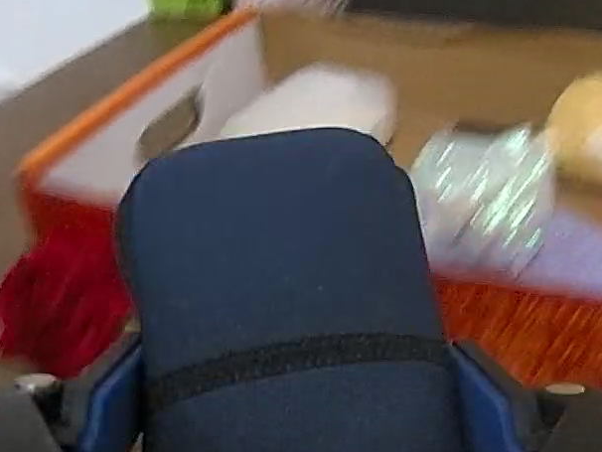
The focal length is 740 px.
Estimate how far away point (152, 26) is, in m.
0.687
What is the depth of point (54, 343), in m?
0.256
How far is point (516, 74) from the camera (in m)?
0.423
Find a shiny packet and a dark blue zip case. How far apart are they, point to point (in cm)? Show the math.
Shiny packet: pixel (485, 185), depth: about 30.5 cm
Dark blue zip case: pixel (281, 254), depth: about 11.9 cm
Offset in the image plane: about 8.1 cm
Depth offset = 30.5 - 11.9 = 18.6 cm
Straight-line distance = sqrt(offset in the image plane^2 + depth offset^2) = sqrt(8.1^2 + 18.6^2) = 20.3 cm
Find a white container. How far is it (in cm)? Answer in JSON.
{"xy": [321, 100], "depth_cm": 41.1}
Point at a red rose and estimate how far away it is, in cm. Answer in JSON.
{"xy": [53, 314], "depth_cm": 25.8}
